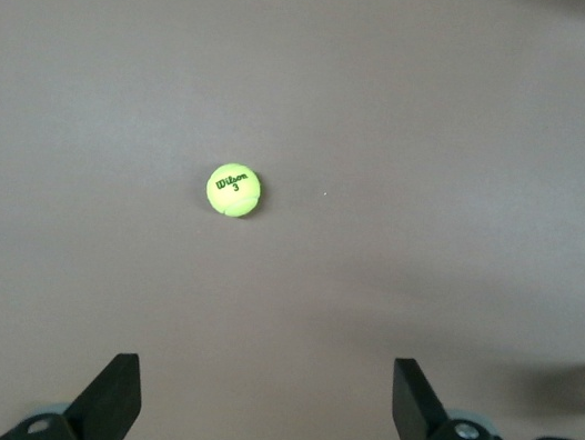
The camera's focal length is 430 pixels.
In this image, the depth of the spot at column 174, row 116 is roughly 594 mm.
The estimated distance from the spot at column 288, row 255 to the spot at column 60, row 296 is 328 mm.
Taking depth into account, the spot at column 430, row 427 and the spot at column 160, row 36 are 608 mm apart.
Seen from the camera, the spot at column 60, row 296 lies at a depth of 607 mm.
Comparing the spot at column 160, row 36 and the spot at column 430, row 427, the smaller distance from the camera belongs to the spot at column 430, row 427.
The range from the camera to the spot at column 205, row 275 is 604 mm.
